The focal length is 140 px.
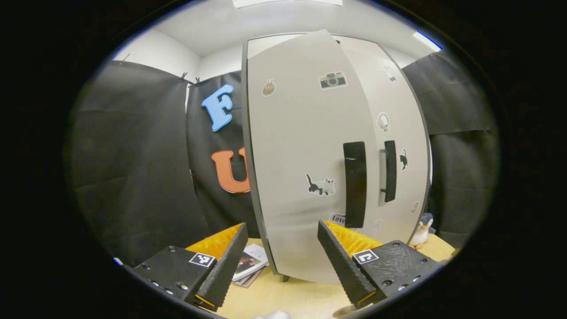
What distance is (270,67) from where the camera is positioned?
27.2cm

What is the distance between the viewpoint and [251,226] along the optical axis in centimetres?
87.8

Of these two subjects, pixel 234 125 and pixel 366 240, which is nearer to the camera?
pixel 366 240

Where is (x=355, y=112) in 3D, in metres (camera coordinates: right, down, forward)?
(0.128, -0.097, 0.213)

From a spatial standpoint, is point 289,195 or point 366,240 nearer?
point 366,240

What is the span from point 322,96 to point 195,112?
3.097 feet

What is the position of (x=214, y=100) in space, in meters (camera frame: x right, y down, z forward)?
(-0.479, -0.478, 0.818)

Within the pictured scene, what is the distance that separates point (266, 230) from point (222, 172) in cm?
67.8

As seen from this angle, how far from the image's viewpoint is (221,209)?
87.9 cm

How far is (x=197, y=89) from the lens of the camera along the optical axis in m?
0.80

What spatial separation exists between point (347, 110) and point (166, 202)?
92.7cm

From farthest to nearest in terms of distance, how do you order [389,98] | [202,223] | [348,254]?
[202,223], [389,98], [348,254]

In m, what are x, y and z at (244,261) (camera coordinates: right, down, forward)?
(-0.169, 0.500, 0.459)

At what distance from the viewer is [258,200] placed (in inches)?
11.76

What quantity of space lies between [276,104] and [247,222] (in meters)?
0.89

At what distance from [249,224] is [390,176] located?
0.93m

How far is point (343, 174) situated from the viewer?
0.769ft

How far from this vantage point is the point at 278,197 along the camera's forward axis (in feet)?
0.94

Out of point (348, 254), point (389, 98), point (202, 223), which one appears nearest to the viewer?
point (348, 254)

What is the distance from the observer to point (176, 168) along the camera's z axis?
681mm

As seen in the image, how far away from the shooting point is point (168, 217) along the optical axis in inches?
21.87

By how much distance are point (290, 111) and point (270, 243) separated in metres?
0.35
